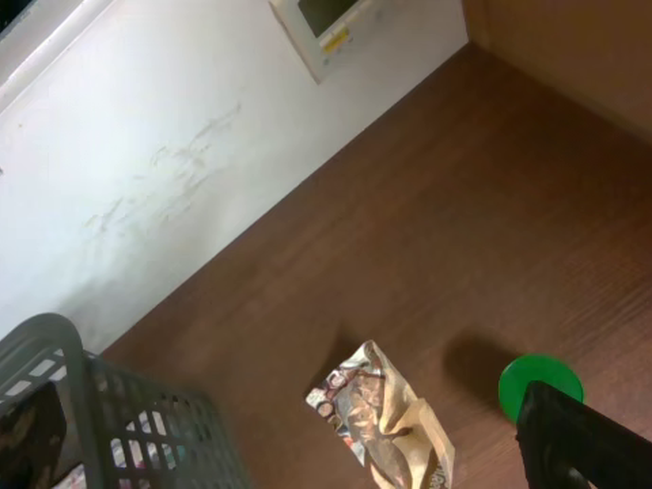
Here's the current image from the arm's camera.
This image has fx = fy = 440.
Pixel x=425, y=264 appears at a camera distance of 56.3 cm.
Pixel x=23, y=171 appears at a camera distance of 45.7 cm.
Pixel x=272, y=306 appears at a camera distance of 62.8 cm.
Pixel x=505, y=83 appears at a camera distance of 62.4 cm.
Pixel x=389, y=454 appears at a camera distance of 46.5 cm.
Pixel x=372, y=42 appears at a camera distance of 58.5 cm.
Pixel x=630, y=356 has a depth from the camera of 44.5 cm.
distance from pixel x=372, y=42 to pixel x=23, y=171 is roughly 45.3 cm
